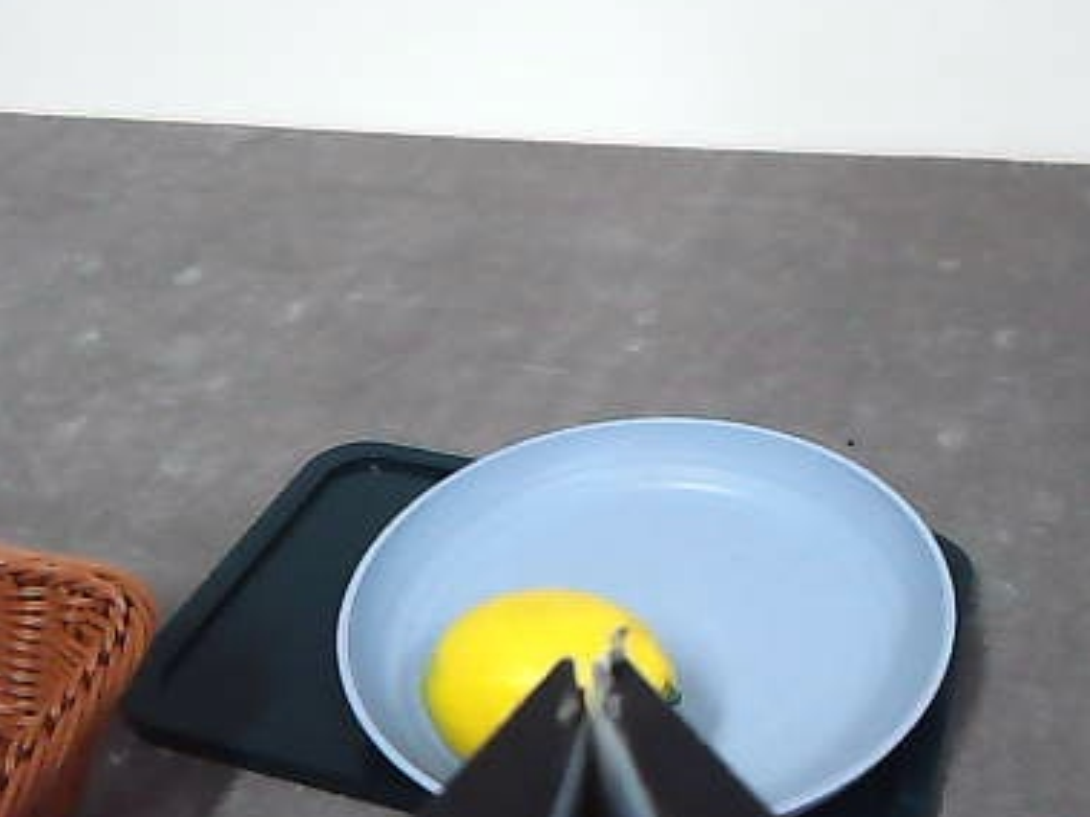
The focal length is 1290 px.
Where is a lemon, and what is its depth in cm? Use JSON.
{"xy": [507, 640], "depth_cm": 37.2}
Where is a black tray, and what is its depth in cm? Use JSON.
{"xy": [234, 688], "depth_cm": 44.3}
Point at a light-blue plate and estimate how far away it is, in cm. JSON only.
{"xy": [783, 573], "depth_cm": 45.3}
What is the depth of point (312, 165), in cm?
82.0
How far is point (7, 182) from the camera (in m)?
0.835
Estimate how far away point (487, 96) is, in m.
0.815
